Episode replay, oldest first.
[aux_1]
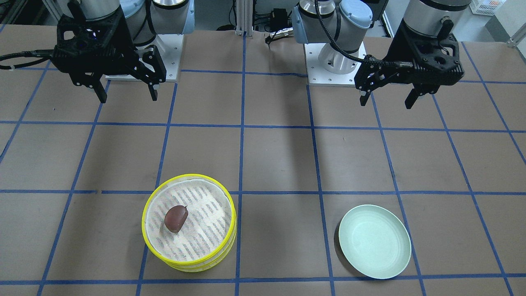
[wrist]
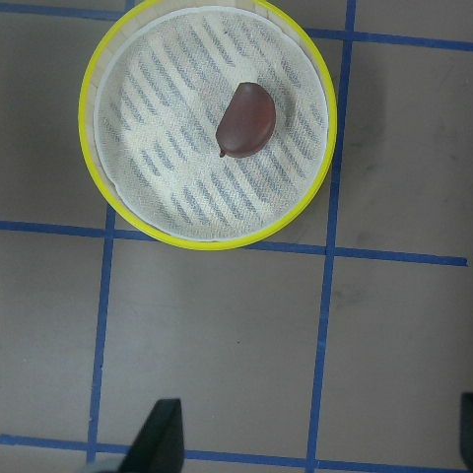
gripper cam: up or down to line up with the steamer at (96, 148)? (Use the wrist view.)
up
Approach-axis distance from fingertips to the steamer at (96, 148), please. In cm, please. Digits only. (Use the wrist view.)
26
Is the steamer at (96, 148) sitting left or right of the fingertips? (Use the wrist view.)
left
